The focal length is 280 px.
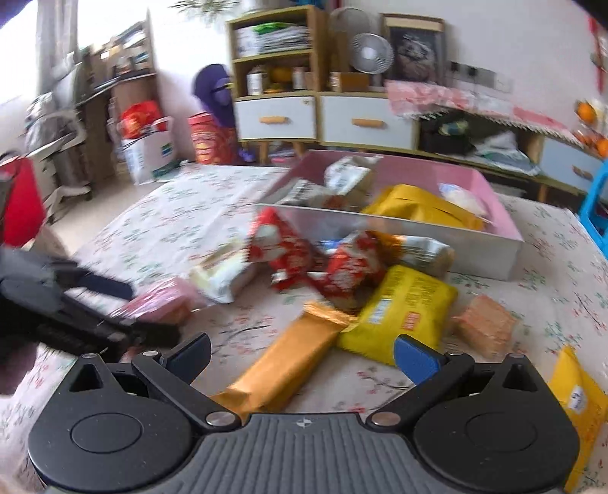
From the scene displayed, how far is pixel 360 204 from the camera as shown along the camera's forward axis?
1.052 ft

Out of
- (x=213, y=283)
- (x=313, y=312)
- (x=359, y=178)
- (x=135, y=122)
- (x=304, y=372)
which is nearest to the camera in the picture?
(x=304, y=372)

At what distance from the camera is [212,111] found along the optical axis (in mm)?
1166

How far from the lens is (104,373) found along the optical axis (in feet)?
0.211

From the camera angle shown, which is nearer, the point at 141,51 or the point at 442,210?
the point at 442,210

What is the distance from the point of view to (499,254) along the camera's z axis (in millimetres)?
209

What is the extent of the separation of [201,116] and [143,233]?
119.9 cm

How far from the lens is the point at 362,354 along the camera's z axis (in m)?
0.176

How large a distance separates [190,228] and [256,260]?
16.1 cm

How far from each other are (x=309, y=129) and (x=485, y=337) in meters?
1.117

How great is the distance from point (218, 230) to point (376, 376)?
9.81 inches

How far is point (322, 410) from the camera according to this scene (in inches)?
5.86

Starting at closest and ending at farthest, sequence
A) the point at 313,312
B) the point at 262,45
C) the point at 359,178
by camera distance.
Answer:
1. the point at 313,312
2. the point at 359,178
3. the point at 262,45

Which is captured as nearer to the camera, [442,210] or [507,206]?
[442,210]

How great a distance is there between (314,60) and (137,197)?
1.182 metres

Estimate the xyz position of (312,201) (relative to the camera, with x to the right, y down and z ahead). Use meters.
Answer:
(0.007, -0.064, 0.268)

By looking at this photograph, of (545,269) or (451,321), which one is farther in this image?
(545,269)

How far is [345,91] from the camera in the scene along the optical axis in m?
0.936

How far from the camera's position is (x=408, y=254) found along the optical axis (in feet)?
0.693

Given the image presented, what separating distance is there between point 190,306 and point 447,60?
137.0 cm

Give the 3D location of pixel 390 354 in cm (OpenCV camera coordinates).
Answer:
(5.3, 5.4, 16.7)

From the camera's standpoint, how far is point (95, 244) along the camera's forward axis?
0.336 metres

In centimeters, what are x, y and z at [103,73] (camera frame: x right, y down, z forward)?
(-174.3, -168.6, 150.8)
